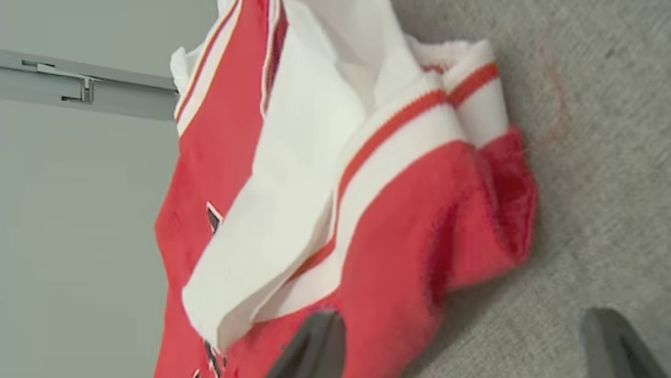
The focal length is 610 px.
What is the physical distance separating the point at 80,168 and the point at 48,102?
123mm

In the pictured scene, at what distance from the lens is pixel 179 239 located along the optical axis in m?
0.37

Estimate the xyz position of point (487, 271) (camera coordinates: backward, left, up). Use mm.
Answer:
(-114, -29, -16)

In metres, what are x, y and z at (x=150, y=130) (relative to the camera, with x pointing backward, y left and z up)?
(-0.907, 0.249, 0.076)

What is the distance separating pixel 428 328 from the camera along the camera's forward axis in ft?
0.42

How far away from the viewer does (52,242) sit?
3.479ft

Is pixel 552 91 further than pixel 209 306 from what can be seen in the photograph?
No

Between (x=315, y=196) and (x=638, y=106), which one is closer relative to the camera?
(x=638, y=106)

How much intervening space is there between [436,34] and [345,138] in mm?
33

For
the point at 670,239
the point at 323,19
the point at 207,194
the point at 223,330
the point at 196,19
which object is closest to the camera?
the point at 670,239

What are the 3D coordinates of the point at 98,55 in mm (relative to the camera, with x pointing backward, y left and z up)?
(-813, 278, 155)

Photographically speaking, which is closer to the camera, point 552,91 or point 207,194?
point 552,91

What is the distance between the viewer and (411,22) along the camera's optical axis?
6.35 inches

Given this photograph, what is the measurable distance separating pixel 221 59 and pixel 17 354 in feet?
3.98

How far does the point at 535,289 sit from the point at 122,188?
36.92 inches

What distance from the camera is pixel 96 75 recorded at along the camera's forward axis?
832 mm

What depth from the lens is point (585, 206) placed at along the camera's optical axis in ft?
0.35

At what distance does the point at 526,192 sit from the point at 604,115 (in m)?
0.02

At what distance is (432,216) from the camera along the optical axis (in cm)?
11.5

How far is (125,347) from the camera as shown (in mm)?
1353

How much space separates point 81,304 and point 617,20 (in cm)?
124.2

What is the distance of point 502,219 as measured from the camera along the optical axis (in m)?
0.11

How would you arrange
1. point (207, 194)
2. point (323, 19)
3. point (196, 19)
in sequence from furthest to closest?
1. point (196, 19)
2. point (207, 194)
3. point (323, 19)
